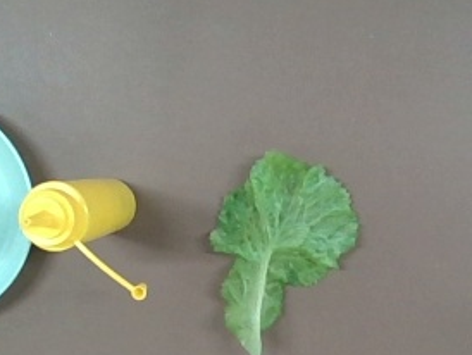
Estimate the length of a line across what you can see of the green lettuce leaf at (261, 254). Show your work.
Physical size ≈ 13.8 cm
Edge pixels: (224, 298), (329, 177)
Size in the image = √((329 - 224)² + (298 - 177)²) = 160 px
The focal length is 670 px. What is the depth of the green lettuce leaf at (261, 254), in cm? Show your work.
Depth = focal length × physical size / size in the image = 670 × 13.8 / 160 = 57.8 cm
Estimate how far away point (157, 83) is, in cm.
57.9
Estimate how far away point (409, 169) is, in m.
0.582
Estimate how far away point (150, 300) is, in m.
0.599
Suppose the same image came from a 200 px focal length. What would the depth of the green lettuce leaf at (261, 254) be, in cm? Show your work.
Depth = focal length × physical size / size in the image = 200 × 13.8 / 160 = 17.2 cm
